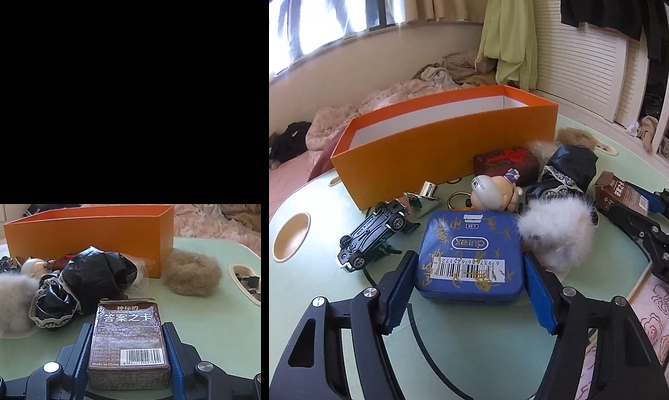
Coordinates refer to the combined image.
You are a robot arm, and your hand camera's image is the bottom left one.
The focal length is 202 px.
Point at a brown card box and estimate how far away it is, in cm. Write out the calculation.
Pixel: (129, 339)
Endpoints: (91, 344), (165, 344)
Size in the image = 165 - 91 = 74 px
Actual size ≈ 3.8 cm
Distance from the camera = focal length * actual size / size in the image = 202 * 3.8 / 74 = 10.4 cm
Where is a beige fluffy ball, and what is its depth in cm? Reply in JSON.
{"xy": [193, 273], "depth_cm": 17.1}
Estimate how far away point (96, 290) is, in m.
0.145
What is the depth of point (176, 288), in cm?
18.6
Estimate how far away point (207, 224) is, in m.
0.973
